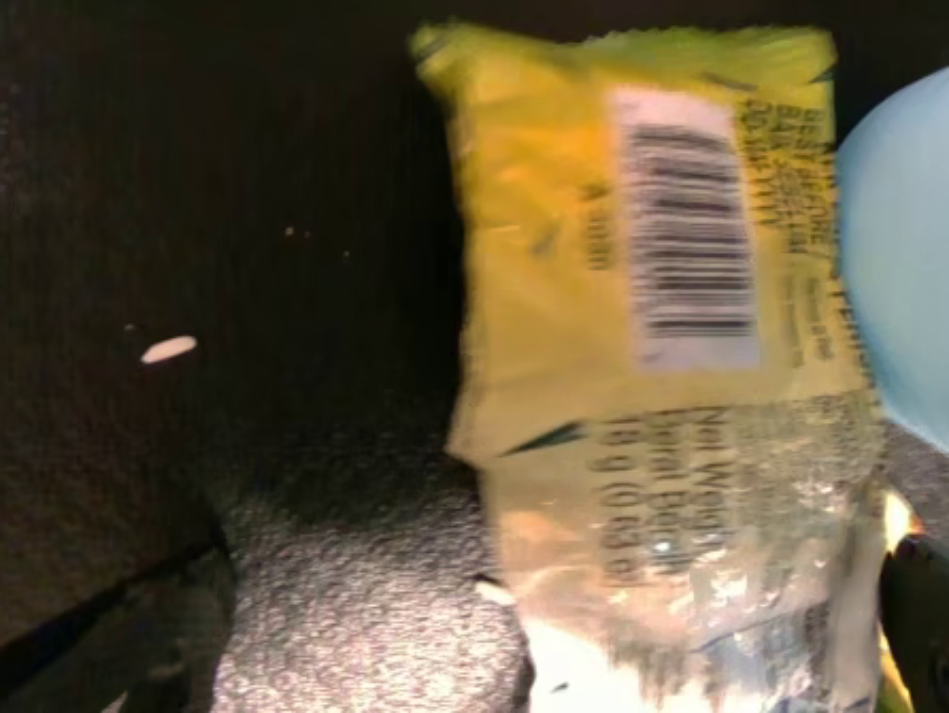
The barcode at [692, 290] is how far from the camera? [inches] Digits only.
3.2
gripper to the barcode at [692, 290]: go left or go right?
right
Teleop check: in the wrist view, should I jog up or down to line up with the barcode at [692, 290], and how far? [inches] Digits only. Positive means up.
1.6
